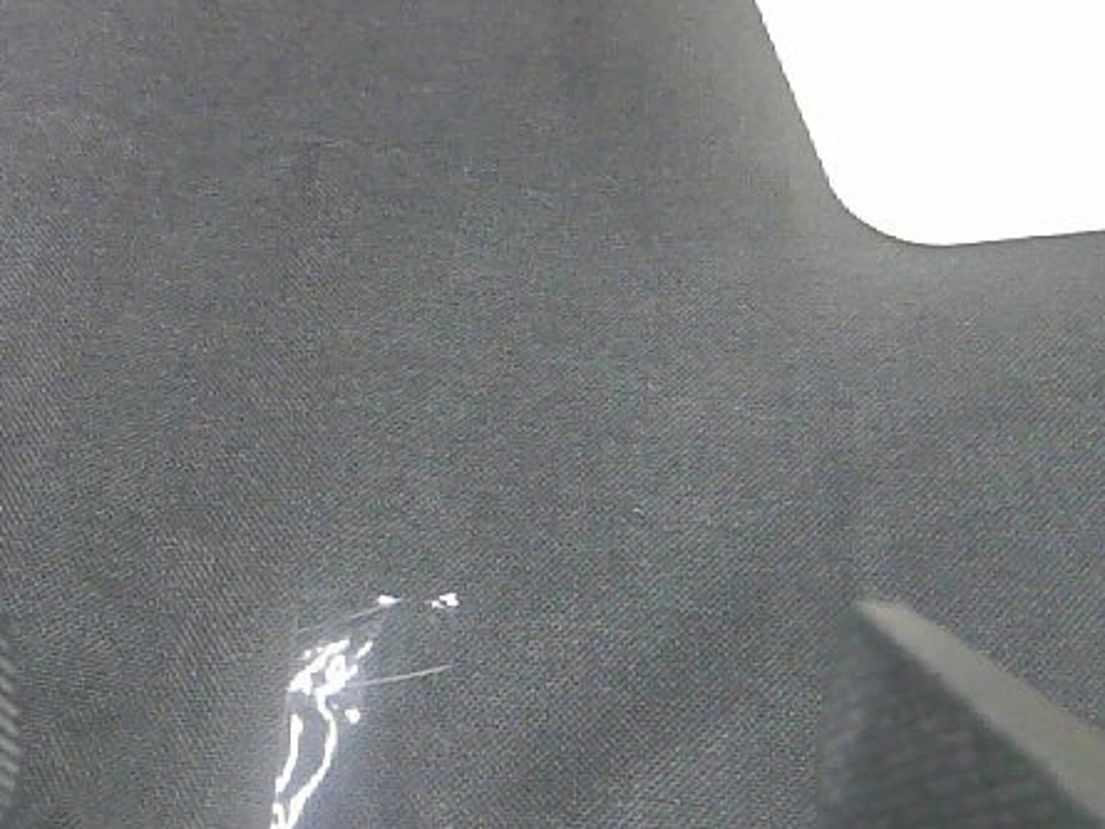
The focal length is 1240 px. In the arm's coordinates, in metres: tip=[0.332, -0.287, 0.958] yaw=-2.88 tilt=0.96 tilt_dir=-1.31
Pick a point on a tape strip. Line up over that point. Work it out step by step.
Tape strip: pixel (333, 723)
Spot straight below the gripper: below the picture
Gap right in the picture ≈ -0.016 m
Gap up in the picture ≈ 0.068 m
Picture right, in the arm's axes = (cos(yaw), sin(yaw)) = (cos(-2.88), sin(-2.88)) = (-0.966, -0.259)
Picture up, in the arm's axes = (-sin(yaw), cos(yaw)) = (0.259, -0.966)
Move = gap right × picture right + gap up × picture up = -0.016 × (-0.966, -0.259) + 0.068 × (0.259, -0.966) = (0.033, -0.062) m
Target = tip + move = (0.332, -0.287) + (0.033, -0.062) = (0.365, -0.349) m
Distance to move = √(0.033² + (-0.062)²) = 0.070 m
Lined up before moving (within 0.02 m)? 0.070 ≥ 0.02, so no
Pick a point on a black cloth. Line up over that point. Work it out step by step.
Black cloth: pixel (371, 194)
Spot straight below the gripper: below the picture
Gap right in the picture ≈ -0.009 m
Gap up in the picture ≈ 0.255 m
Picture right, in the arm's axes = (cos(yaw), sin(yaw)) = (cos(-2.88), sin(-2.88)) = (-0.966, -0.259)
Picture up, in the arm's axes = (-sin(yaw), cos(yaw)) = (0.259, -0.966)
Move = gap right × picture right + gap up × picture up = -0.009 × (-0.966, -0.259) + 0.255 × (0.259, -0.966) = (0.075, -0.244) m
Target = tip + move = (0.332, -0.287) + (0.075, -0.244) = (0.407, -0.531) m
Distance to move = √(0.075² + (-0.244)²) = 0.255 m
Lined up before moving (within 0.02 m)? 0.255 ≥ 0.02, so no
